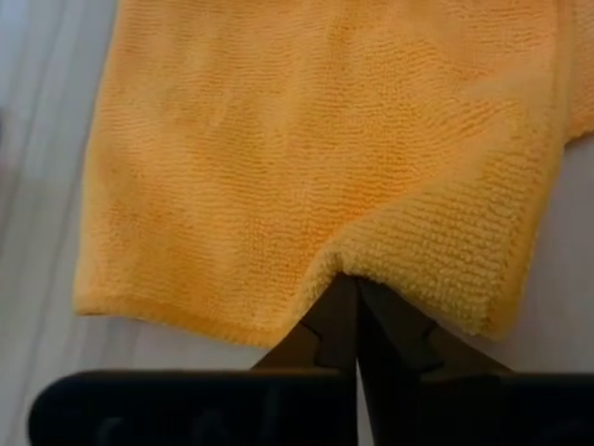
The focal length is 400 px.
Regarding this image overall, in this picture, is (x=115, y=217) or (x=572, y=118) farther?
(x=115, y=217)

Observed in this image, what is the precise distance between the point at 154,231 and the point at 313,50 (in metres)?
0.087

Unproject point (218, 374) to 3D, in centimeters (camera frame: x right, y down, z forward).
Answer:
(-0.7, 1.4, 3.6)

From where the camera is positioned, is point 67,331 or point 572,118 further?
point 67,331

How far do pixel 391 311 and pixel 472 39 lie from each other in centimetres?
9.9

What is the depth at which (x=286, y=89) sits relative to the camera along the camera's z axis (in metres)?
0.148

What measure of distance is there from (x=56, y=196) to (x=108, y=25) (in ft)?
0.302

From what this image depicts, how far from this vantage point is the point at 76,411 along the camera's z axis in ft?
0.121

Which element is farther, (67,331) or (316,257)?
(67,331)

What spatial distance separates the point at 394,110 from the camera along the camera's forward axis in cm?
12.9

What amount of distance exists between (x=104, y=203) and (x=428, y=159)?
0.116 metres

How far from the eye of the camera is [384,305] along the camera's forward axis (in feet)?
0.271

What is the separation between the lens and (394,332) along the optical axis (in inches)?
2.78

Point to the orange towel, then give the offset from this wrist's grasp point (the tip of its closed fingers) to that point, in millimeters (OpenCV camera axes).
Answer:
(322, 149), offset (-9, -45, 27)

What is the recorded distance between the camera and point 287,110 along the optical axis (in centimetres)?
14.5

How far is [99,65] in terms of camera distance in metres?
0.202

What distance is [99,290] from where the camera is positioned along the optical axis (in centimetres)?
13.9

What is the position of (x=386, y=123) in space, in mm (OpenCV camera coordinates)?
(29, -33, 129)
